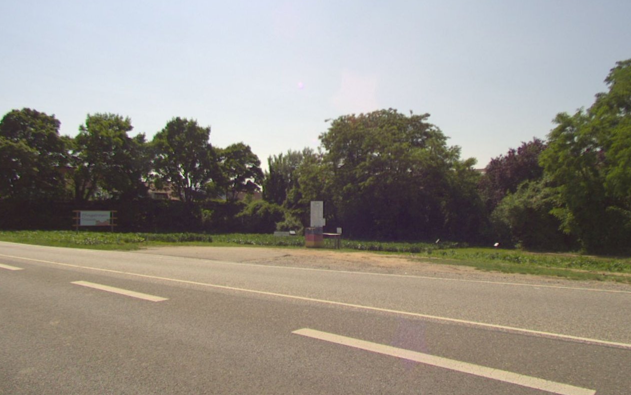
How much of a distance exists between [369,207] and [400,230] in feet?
13.1

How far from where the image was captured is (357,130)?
54.2 meters

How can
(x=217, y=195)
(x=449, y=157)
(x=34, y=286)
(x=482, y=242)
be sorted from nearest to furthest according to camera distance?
(x=34, y=286), (x=482, y=242), (x=449, y=157), (x=217, y=195)

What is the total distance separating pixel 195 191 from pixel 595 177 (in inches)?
1890

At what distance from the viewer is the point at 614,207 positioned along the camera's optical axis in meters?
42.0

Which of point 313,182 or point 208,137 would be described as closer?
point 313,182

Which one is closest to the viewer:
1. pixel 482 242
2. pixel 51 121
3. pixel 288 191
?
pixel 482 242

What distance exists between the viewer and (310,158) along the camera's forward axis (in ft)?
236

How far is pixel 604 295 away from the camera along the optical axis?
8.73 m

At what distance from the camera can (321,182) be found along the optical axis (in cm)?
5429

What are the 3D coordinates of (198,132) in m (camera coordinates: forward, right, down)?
(66.10, -15.35, -8.29)

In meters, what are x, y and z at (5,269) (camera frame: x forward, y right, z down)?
(12.26, -7.52, 1.71)

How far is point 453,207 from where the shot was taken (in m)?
49.5

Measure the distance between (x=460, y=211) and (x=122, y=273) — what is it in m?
42.2

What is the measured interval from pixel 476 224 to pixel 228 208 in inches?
1664

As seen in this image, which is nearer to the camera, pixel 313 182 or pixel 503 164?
pixel 503 164

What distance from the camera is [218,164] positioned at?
74680 mm

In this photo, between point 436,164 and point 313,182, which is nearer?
point 436,164

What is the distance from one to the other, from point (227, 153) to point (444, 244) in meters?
39.3

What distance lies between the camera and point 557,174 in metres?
42.1

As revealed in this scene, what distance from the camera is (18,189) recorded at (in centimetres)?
4796

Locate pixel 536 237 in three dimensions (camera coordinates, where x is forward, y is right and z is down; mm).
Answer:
(43243, 19397, 3397)

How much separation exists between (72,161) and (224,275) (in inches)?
2254
